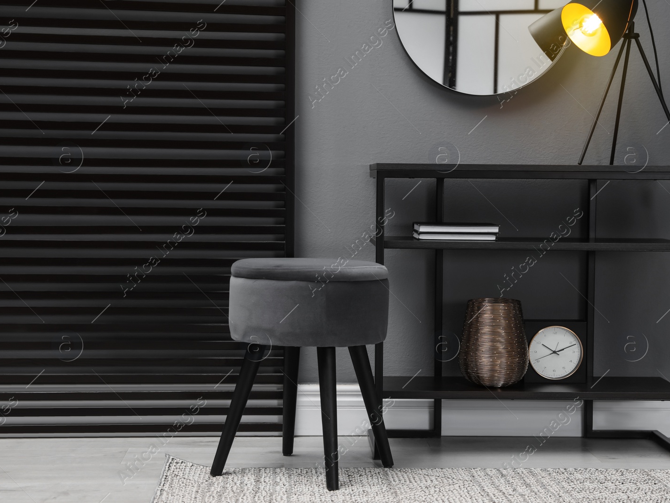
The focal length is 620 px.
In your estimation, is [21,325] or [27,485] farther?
[21,325]

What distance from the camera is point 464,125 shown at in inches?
83.5

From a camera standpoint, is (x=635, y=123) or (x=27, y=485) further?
(x=635, y=123)

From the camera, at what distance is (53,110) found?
2.05 metres

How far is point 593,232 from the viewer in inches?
80.7

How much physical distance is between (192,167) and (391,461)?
114cm

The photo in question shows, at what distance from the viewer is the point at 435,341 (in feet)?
6.90

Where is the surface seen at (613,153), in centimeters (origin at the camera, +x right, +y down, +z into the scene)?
(93, -33, 204)

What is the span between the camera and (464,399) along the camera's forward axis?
203cm

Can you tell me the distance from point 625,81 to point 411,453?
1.47 meters

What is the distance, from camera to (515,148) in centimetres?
213

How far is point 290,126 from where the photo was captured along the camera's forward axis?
2.08m

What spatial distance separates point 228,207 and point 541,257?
1.10 metres

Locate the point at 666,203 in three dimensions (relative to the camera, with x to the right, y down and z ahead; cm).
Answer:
(116, -17, 212)

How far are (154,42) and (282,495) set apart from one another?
148 centimetres

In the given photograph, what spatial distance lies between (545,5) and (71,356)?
78.4 inches

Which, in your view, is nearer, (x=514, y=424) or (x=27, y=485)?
(x=27, y=485)

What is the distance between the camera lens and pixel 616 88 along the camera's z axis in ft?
6.99

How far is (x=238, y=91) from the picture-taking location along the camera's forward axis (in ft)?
6.82

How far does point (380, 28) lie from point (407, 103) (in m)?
0.27

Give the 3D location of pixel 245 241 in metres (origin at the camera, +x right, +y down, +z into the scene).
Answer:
(-0.31, -0.04, 2.11)
